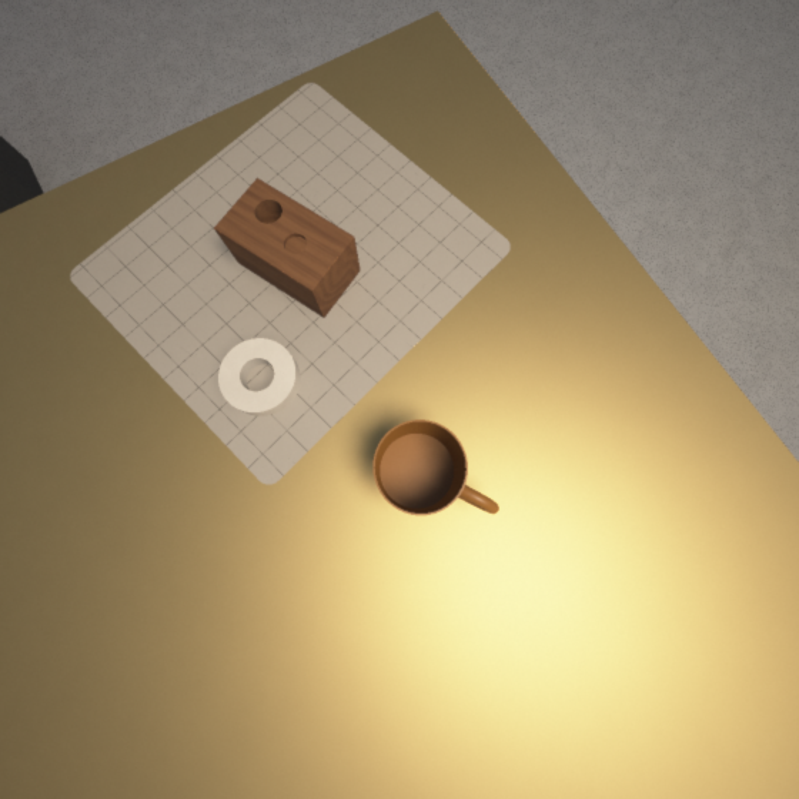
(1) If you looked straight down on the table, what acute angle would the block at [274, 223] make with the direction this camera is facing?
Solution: roughly 56°
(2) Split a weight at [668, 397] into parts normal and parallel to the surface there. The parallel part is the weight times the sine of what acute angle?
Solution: roughly 0°
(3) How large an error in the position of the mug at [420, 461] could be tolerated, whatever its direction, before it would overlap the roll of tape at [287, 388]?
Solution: roughly 10 centimeters
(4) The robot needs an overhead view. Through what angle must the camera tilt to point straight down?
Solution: roughly 12°
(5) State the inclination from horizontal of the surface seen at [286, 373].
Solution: roughly 0°
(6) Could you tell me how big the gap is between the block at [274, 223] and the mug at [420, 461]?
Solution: roughly 14 centimeters
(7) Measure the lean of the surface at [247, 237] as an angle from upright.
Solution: roughly 89°
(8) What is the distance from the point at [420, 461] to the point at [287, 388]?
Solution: roughly 14 centimeters
